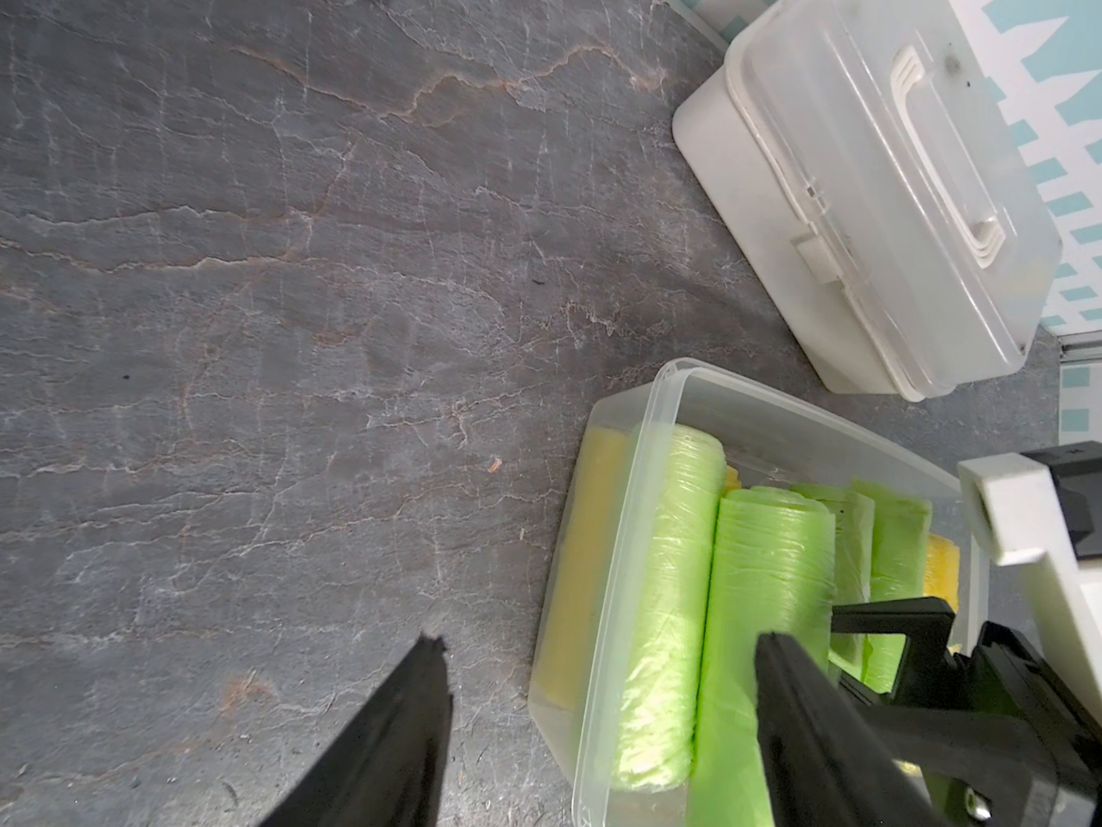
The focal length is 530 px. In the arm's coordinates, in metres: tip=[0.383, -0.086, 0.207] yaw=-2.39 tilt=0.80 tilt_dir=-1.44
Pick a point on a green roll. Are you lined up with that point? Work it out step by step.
Green roll: pixel (659, 703)
Going straight down, the gripper lands at: (393, 541)
Offset right in the picture ~ 0.088 m
Offset up in the picture ~ -0.055 m
Picture right, in the arm's axes = (cos(yaw), sin(yaw)) = (cos(-2.39), sin(-2.39)) = (-0.731, -0.683)
Picture up, in the arm's axes = (-sin(yaw), cos(yaw)) = (0.683, -0.731)
Move = offset right * picture right + offset up * picture up = 0.088 * (-0.731, -0.683) + (-0.055) * (0.683, -0.731) = (-0.102, -0.020) m
Goal = tip + move = (0.383, -0.086) + (-0.102, -0.020) = (0.281, -0.106) m
Length of the move = sqrt((-0.102)**2 + (-0.020)**2) = 0.104 m
Lined up (within 0.02 m)? 0.104 >= 0.02, so no
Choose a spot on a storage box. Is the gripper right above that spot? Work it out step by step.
Storage box: pixel (841, 136)
Going straight down, the gripper lands at: (393, 541)
Offset right in the picture ~ 0.210 m
Offset up in the picture ~ 0.207 m
Picture right, in the arm's axes = (cos(yaw), sin(yaw)) = (cos(-2.39), sin(-2.39)) = (-0.731, -0.683)
Picture up, in the arm's axes = (-sin(yaw), cos(yaw)) = (0.683, -0.731)
Move = offset right * picture right + offset up * picture up = 0.210 * (-0.731, -0.683) + 0.207 * (0.683, -0.731) = (-0.012, -0.295) m
Goal = tip + move = (0.383, -0.086) + (-0.012, -0.295) = (0.371, -0.381) m
Length of the move = sqrt((-0.012)**2 + (-0.295)**2) = 0.295 m
Lined up (within 0.02 m)? 0.295 >= 0.02, so no
